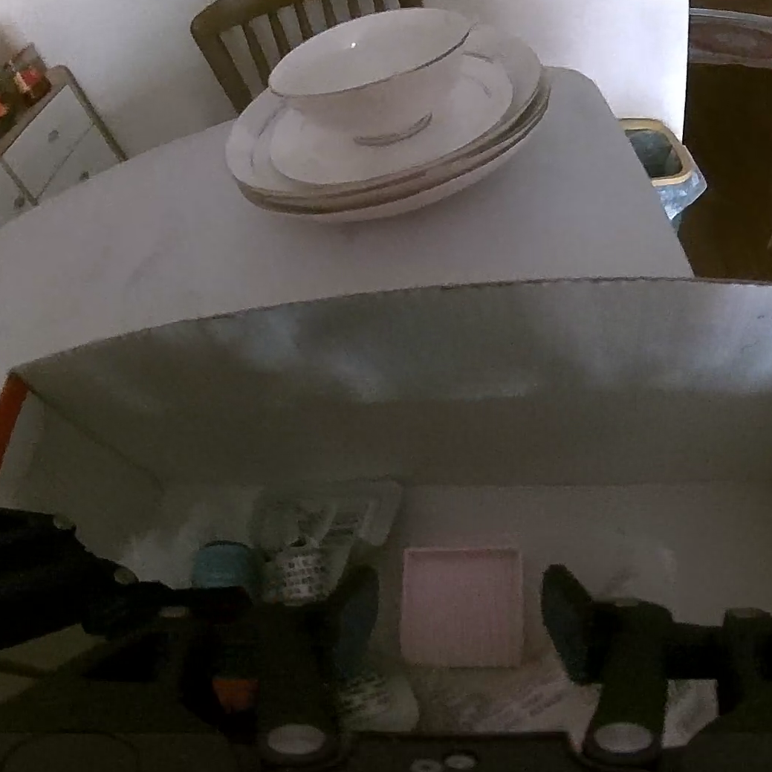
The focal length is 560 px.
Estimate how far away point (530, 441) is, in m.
0.180
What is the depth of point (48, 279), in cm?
37.3
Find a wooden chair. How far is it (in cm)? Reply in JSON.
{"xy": [300, 2], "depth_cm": 71.7}
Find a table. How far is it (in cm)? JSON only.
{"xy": [101, 270], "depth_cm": 35.2}
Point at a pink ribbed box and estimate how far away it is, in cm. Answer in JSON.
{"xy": [463, 615], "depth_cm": 19.1}
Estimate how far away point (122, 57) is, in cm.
78.8
